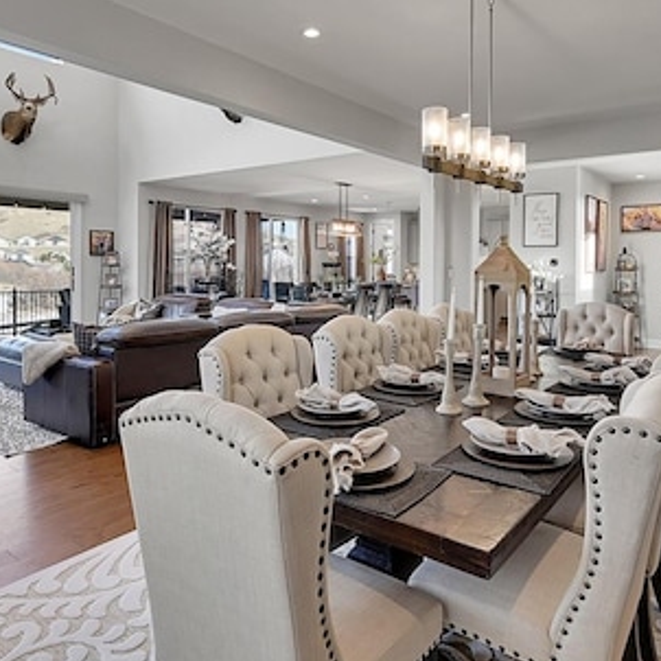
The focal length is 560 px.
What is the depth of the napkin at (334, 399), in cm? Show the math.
Endpoints: (298, 392), (371, 409)
Real span ~ 29.8 cm
Span in the image = sqrt((371 - 298)**2 + (409 - 392)**2) = 75 px
Depth = focal length * real span / span in the image = 560 * 29.8 / 75 = 222.5 cm
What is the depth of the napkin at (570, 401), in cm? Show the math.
Endpoints: (518, 399), (614, 407)
Real span ~ 39.1 cm
Span in the image = sqrt((614 - 518)**2 + (407 - 399)**2) = 96 px
Depth = focal length * real span / span in the image = 560 * 39.1 / 96 = 228.1 cm
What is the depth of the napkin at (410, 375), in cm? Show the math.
Endpoints: (377, 372), (443, 380)
Real span ~ 32.4 cm
Span in the image = sqrt((443 - 377)**2 + (380 - 372)**2) = 66 px
Depth = focal length * real span / span in the image = 560 * 32.4 / 66 = 274.9 cm
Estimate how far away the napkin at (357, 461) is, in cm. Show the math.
Endpoints: (385, 428), (332, 492)
Real span ~ 24.1 cm
Span in the image = sqrt((385 - 332)**2 + (492 - 428)**2) = 83 px
Depth = focal length * real span / span in the image = 560 * 24.1 / 83 = 162.6 cm
